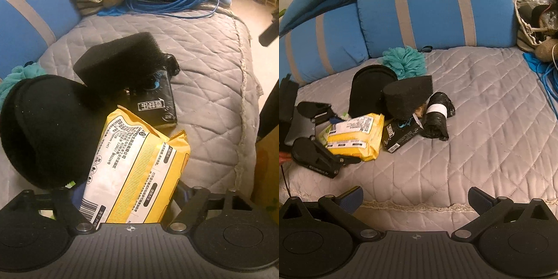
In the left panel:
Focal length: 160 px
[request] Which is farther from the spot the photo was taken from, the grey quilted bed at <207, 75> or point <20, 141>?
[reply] The grey quilted bed at <207, 75>
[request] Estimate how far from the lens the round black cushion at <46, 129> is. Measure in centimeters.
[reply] ~12.8 cm
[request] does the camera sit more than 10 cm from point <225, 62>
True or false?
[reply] True
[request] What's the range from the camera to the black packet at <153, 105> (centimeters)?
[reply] ~16.9 cm
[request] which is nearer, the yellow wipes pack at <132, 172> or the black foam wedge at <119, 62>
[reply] The yellow wipes pack
